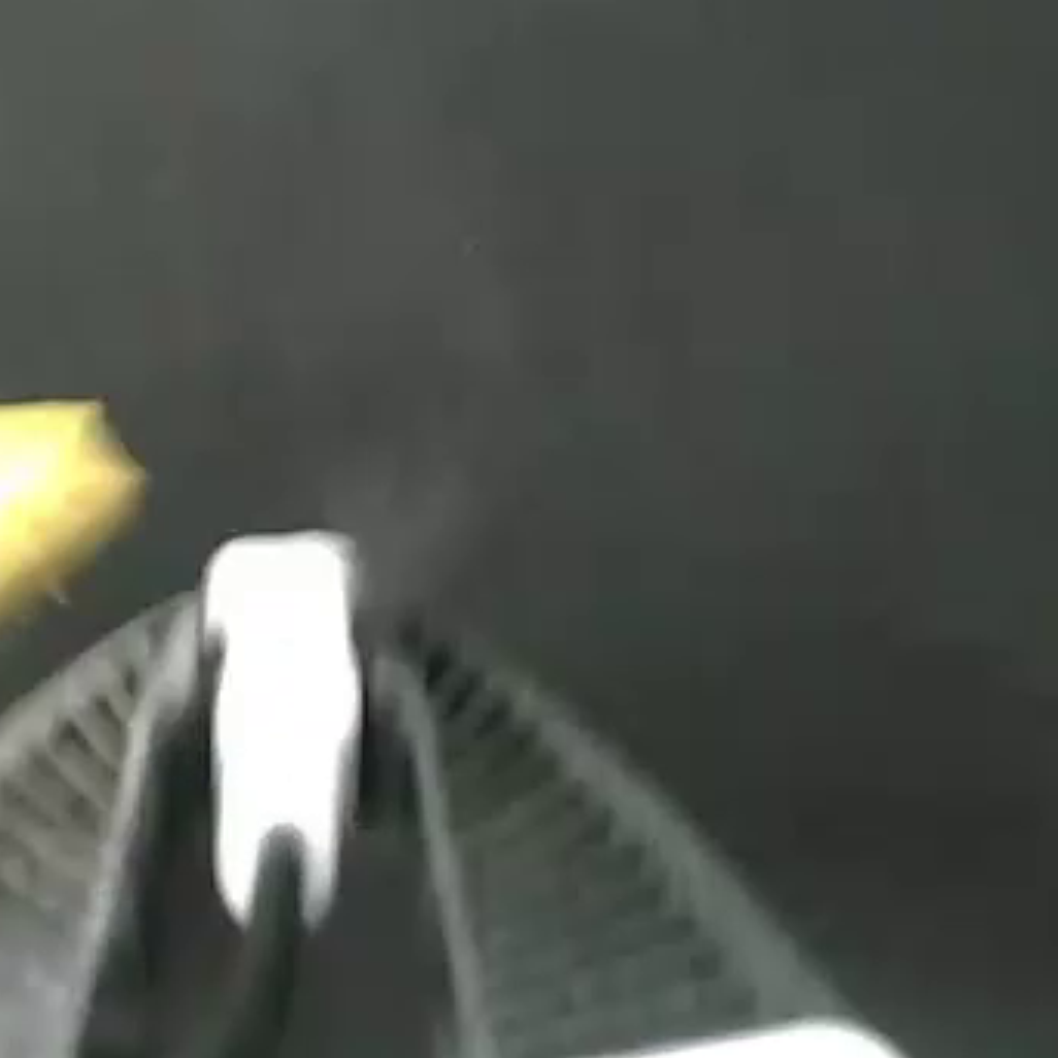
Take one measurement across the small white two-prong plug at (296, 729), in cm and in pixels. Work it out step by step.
True size ≈ 1.2 cm
Endpoints: (211, 734), (360, 727)
Size in pixels = √((360 - 211)² + (734 - 727)²) = 149 px
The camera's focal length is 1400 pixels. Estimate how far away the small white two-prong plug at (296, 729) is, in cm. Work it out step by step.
Distance from the camera = focal length · true size / size in pixels = 1400 · 1.2 / 149 = 11.3 cm
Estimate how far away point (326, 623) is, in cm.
12.6
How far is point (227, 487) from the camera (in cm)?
23.7
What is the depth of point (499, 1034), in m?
0.083
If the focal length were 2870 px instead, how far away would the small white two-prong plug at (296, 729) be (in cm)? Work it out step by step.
Distance from the camera = focal length · true size / size in pixels = 2870 · 1.2 / 149 = 23.1 cm
